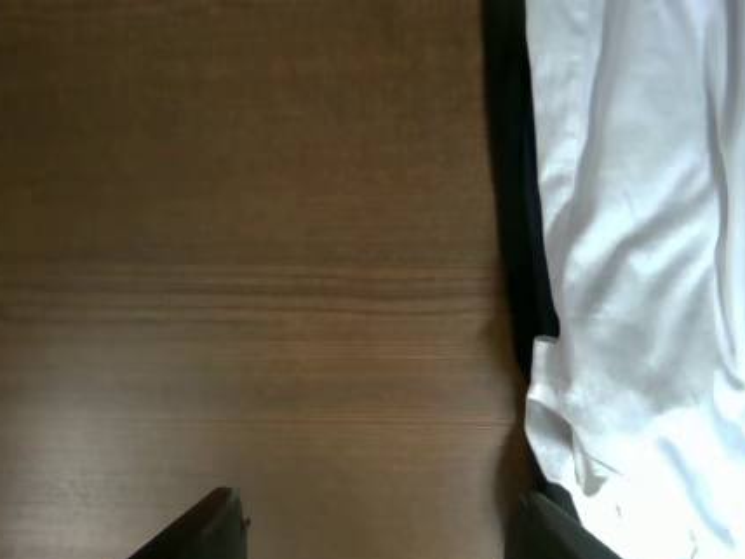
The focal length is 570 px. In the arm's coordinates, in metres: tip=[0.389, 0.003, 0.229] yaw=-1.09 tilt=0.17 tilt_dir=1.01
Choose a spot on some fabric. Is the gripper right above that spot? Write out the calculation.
Fabric: at (733, 411)
Where the gripper would land: (412, 256)
Error right in the picture ≈ 0.168 m
Error up in the picture ≈ -0.069 m
Picture right, in the arm's axes = (cos(yaw), sin(yaw)) = (cos(-1.09), sin(-1.09)) = (0.462, -0.887)
Picture up, in the arm's axes = (-sin(yaw), cos(yaw)) = (0.887, 0.462)
Move = error right * picture right + error up * picture up = 0.168 * (0.462, -0.887) + (-0.069) * (0.887, 0.462) = (0.016, -0.181) m
New position = tip + move = (0.389, 0.003) + (0.016, -0.181) = (0.405, -0.178) m
Distance to move = sqrt(0.016^2 + (-0.181)^2) = 0.182 m
Lined up (within 0.02 m)? 0.182 >= 0.02, so no
